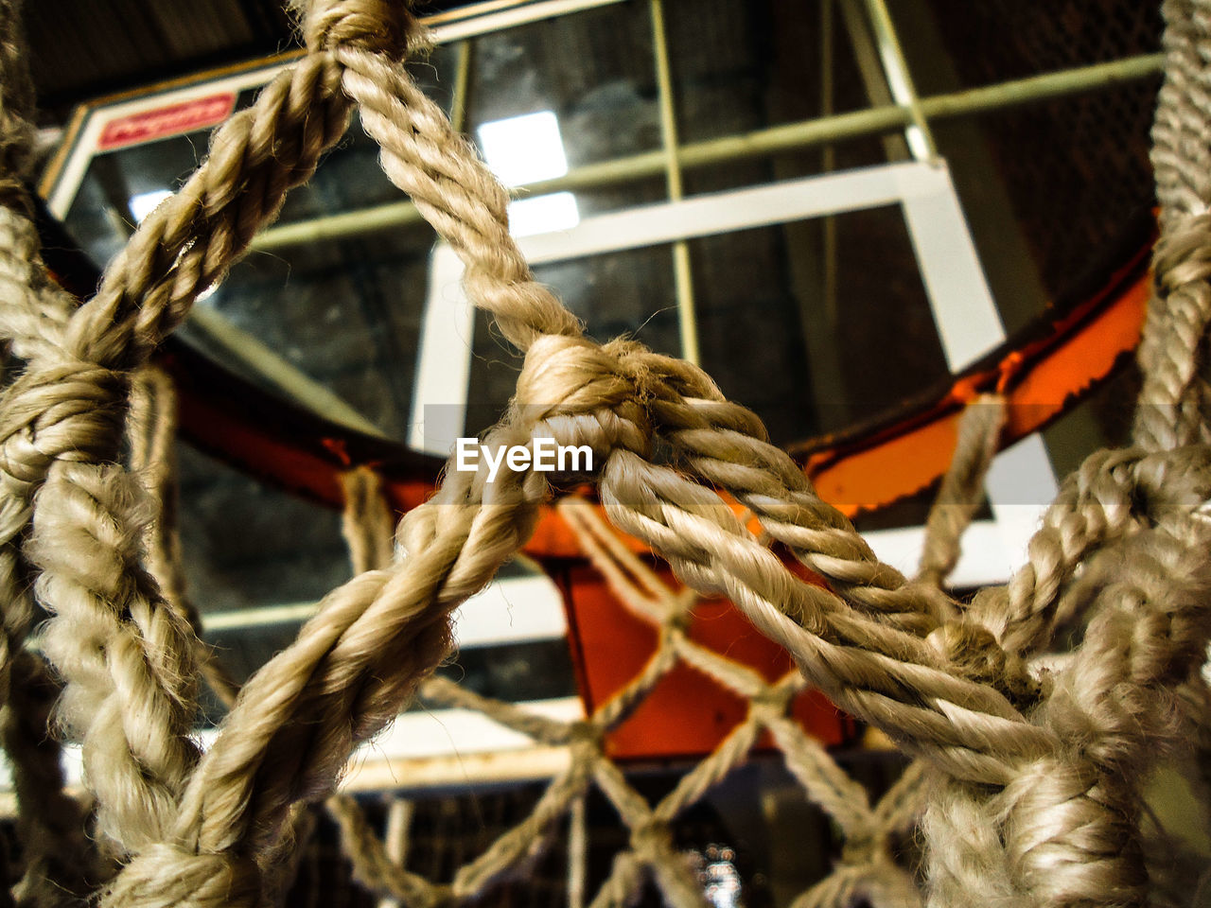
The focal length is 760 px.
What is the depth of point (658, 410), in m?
0.360
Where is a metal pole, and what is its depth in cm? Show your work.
Location: (753, 141)
Opposite edges: (252, 242), (1160, 61)
Size in the image = √((1160 − 252)² + (242 − 61)²) = 926 px
Actual size ≈ 130.0 cm
Distance = focal length × actual size / size in the image = 760 × 130.0 / 926 = 106.7 cm
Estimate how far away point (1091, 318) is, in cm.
60.4
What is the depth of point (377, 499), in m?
0.697
